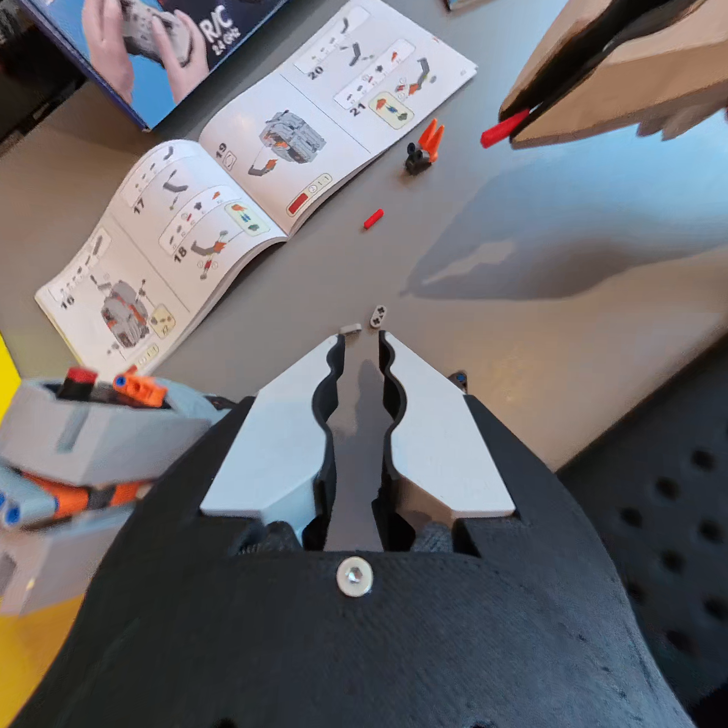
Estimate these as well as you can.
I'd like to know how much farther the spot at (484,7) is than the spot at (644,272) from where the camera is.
~4.7 cm
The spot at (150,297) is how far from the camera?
~22.7 cm
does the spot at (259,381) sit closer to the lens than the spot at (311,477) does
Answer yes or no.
no
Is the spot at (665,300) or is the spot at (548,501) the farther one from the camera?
the spot at (665,300)
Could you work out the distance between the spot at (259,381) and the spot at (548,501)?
~18.3 cm
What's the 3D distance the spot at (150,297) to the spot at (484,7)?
~33.0 cm
